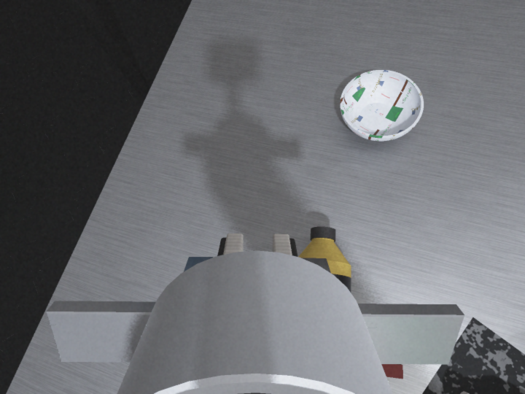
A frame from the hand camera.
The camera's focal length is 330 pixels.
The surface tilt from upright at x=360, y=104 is 61°.
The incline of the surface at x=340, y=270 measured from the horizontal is 36°.
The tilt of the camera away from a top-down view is 21°.
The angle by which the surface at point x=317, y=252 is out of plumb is 52°.
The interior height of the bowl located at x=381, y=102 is 33 millimeters.
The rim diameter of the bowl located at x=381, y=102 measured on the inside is 101 millimeters.
